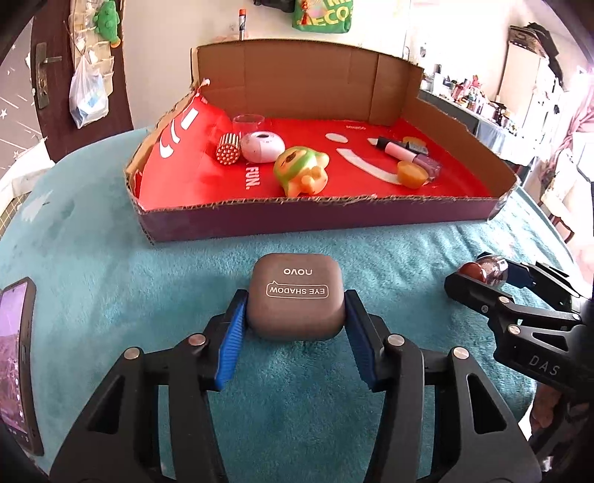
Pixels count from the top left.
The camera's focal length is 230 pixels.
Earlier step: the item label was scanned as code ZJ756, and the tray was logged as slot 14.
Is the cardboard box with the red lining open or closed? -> The cardboard box is open.
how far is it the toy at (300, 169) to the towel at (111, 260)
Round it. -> Roughly 17 centimeters.
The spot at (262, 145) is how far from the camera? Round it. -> Roughly 22 centimeters.
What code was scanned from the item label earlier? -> ZJ756
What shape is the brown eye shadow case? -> It is a square with rounded corners.
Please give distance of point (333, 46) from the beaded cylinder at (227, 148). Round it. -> Roughly 24 centimeters.
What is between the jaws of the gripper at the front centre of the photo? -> A brown case labelled eye shadow is between the jaws.
